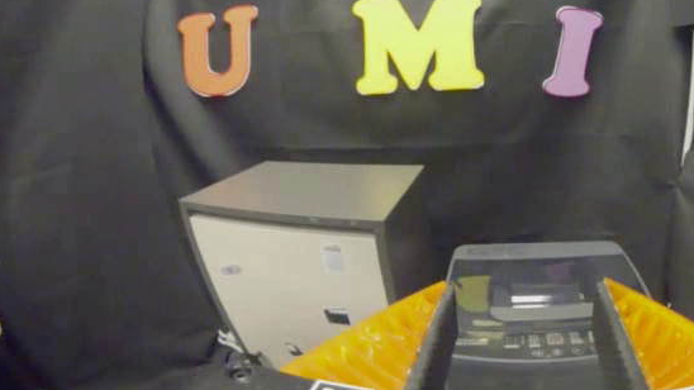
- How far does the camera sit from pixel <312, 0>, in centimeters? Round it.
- 46 centimeters
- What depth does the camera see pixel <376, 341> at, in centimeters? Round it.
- 12 centimeters
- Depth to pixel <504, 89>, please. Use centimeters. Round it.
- 44 centimeters
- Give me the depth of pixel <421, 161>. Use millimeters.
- 503 millimeters
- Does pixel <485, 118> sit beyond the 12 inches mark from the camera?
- yes
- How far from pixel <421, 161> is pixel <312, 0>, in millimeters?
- 263 millimeters
